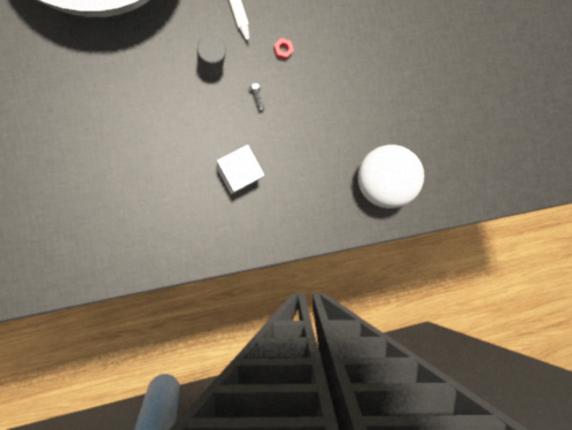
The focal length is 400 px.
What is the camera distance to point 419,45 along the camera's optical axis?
0.42 meters

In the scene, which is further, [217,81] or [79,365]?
[79,365]

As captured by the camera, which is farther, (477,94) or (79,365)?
(79,365)

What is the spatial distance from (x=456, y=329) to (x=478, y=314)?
9.3 cm

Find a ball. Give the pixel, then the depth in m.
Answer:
(391, 176), 0.342 m

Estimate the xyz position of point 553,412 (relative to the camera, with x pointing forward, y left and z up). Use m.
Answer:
(0.708, -0.443, -0.326)

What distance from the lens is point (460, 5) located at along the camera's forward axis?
431 millimetres

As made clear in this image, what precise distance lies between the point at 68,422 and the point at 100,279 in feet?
3.00

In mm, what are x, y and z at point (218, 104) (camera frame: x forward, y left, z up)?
(367, 63, 103)

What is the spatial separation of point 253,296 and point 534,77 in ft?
3.06

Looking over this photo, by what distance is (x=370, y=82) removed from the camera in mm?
402

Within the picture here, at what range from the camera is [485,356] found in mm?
975

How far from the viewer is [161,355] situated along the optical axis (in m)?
1.14

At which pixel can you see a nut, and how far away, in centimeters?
(286, 46), 38.1 centimeters

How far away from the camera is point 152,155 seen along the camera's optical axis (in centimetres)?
35.1

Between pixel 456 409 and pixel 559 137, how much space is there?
0.48 m

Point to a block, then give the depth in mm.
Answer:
(239, 169), 339 mm

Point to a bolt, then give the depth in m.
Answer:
[257,96], 0.368 m

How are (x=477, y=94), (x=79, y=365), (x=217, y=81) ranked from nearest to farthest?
1. (x=217, y=81)
2. (x=477, y=94)
3. (x=79, y=365)

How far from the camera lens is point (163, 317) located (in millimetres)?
1147

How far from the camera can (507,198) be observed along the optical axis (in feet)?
1.41
